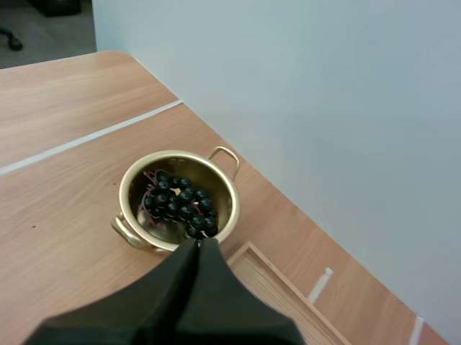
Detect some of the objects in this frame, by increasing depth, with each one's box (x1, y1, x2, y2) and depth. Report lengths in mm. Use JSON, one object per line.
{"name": "gold metal pot", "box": [112, 147, 240, 252], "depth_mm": 329}
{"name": "wooden tray", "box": [228, 242, 351, 345], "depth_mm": 414}

